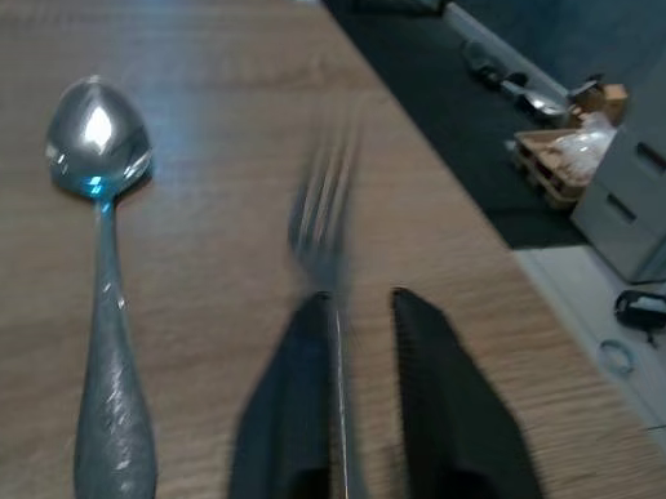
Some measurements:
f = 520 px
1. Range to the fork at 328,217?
Depth: 20.5 centimetres.
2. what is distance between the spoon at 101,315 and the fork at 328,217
Around 9.2 centimetres.
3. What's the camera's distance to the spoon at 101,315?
It's 14.9 centimetres away.
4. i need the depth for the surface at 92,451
It's about 12.1 centimetres away.
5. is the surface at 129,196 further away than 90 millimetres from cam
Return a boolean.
true
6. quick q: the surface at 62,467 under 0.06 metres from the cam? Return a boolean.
false
